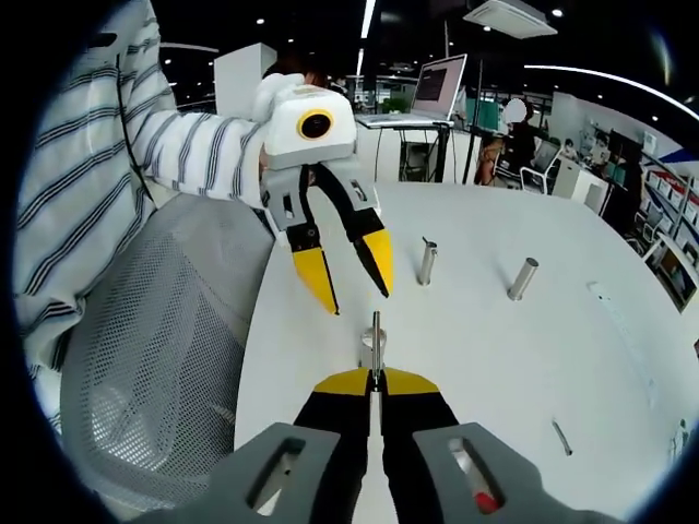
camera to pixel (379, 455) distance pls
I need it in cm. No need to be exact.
15cm
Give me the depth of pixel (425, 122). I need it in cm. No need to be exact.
55cm
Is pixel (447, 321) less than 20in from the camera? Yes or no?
Yes
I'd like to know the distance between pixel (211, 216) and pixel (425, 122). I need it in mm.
589mm
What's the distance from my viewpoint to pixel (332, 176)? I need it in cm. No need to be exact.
19cm
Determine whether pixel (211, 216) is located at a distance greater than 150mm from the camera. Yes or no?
Yes
